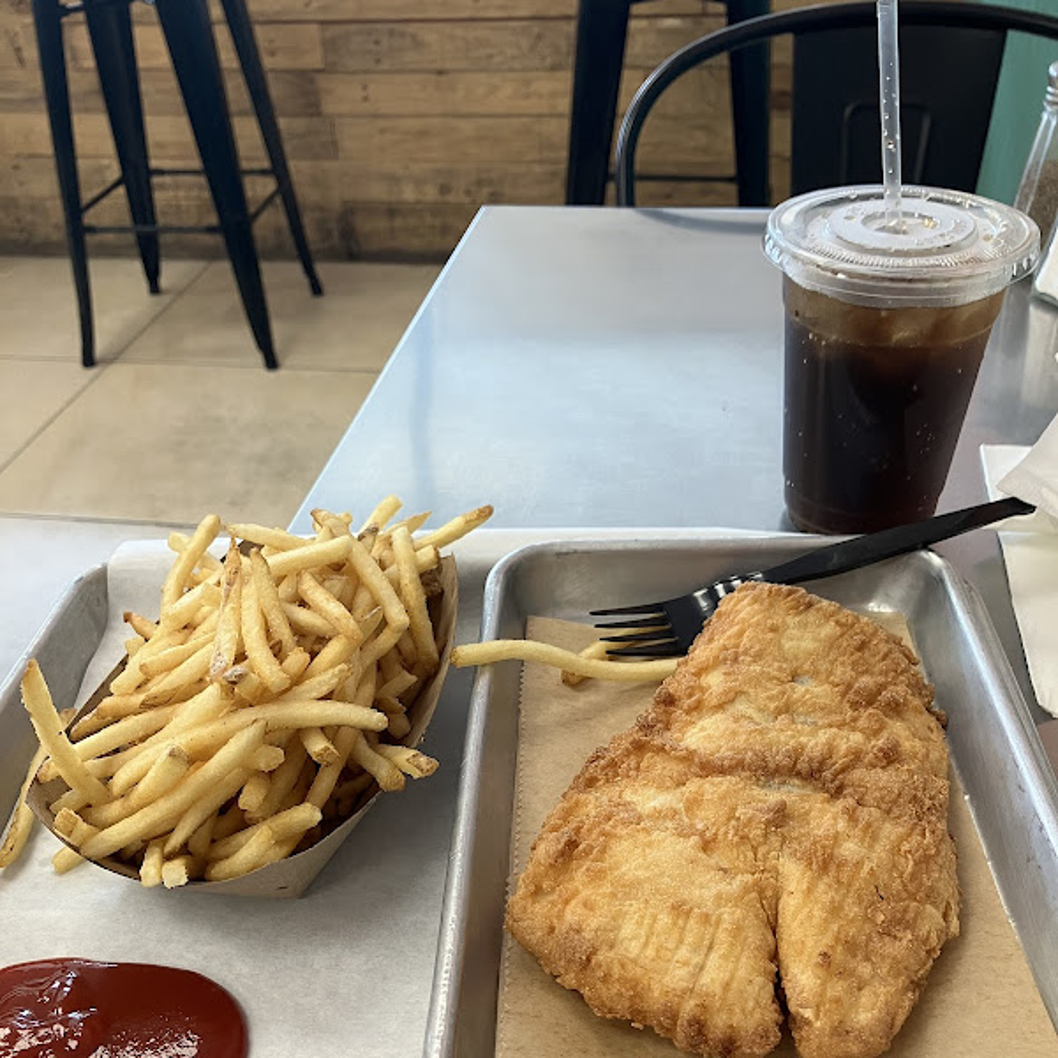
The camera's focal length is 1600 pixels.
Determine whether the plastic cup at (884, 342) or the clear plastic cup lid at (908, 253) is larger by longest dimension.
[1] the clear plastic cup lid
[2] the plastic cup
[2] the plastic cup

I'm curious how wide the brown paper food tray at (323, 849) is.
[1] 9.1 in
[2] 1.4 in
[3] 2.6 in
[4] 4.9 in
[4] 4.9 in

So how far away from us is the brown paper food tray at (323, 849) in this picture?
[1] 20.4 in
[2] 39.2 in
[3] 5.5 in
[4] 10.6 in
[1] 20.4 in

